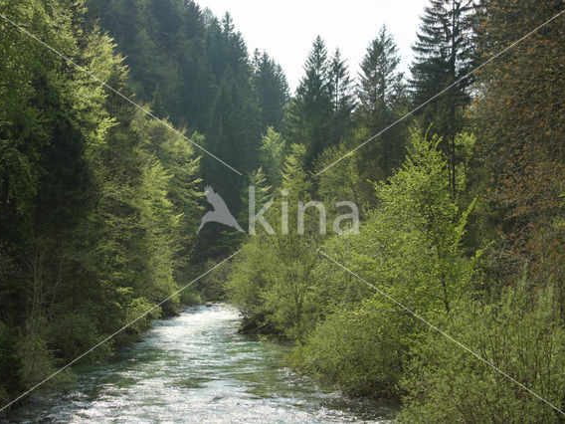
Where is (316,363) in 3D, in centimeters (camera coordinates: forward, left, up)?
(1596, -113, -500)

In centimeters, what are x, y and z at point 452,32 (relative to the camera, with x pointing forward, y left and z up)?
(3135, -1097, 1161)

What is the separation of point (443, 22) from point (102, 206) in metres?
24.9

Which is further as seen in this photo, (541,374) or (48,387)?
(48,387)

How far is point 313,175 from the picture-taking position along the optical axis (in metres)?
40.5

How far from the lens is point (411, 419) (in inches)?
360

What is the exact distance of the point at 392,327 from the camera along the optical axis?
43.8 ft

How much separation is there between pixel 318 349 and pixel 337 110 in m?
39.1

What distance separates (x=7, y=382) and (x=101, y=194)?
9.26m

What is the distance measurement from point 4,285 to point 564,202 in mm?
15116

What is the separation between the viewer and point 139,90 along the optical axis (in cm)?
5113

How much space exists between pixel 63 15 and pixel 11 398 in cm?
1442

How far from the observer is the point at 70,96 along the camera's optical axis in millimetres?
17094

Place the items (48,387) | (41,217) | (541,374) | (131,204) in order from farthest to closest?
1. (131,204)
2. (41,217)
3. (48,387)
4. (541,374)

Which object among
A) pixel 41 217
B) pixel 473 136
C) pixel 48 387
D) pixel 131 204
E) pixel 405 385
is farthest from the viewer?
pixel 473 136

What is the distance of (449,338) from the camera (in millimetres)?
9536

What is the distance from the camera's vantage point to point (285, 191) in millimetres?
25580

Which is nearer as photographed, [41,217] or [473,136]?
[41,217]

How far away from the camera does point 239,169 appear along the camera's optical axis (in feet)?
195

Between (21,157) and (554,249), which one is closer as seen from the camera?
(554,249)

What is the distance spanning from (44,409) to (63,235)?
7204 mm

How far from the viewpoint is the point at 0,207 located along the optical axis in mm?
16114

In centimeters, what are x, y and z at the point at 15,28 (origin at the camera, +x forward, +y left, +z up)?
(1526, 846, 581)
